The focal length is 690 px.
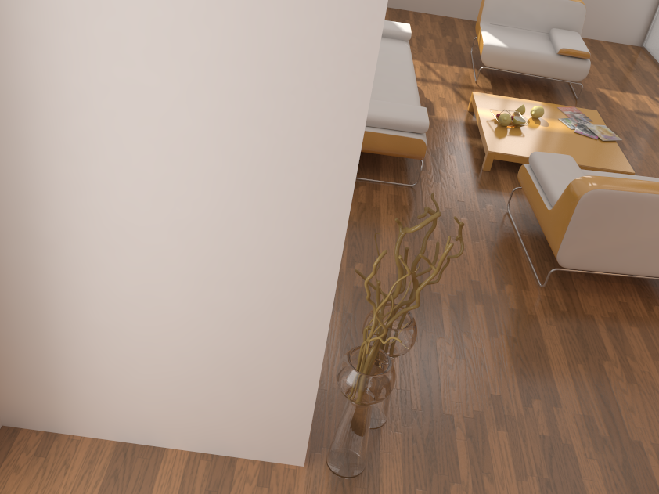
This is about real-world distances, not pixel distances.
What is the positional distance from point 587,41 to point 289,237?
652 centimetres

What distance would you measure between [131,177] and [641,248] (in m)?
2.66

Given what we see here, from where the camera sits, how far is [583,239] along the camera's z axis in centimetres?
346

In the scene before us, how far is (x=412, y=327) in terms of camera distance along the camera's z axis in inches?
98.4

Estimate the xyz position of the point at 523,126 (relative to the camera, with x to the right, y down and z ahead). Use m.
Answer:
(1.40, -0.87, 5.00)

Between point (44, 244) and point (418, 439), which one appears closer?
point (44, 244)

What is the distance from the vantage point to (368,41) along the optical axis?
1649 mm

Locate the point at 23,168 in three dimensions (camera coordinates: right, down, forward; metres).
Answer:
(-0.85, -0.22, 1.92)

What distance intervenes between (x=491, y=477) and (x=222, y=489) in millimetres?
1017

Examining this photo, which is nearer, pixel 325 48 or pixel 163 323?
pixel 325 48

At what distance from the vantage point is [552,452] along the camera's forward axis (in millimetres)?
2811

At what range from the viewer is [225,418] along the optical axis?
2.47 meters

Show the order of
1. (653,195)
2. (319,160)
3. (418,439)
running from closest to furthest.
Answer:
(319,160) < (418,439) < (653,195)

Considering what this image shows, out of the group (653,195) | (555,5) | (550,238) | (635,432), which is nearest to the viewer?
(635,432)

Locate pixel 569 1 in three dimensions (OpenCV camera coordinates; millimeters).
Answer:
(2131, -2184, 6122)

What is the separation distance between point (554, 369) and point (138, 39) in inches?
94.0

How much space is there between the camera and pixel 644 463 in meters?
2.83

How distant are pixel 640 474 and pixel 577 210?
123 centimetres

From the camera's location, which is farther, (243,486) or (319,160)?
(243,486)

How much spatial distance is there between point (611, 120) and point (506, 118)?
4.51ft

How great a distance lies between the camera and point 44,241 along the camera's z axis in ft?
6.75

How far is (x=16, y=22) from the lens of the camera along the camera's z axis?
167 centimetres

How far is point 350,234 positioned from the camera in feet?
12.7
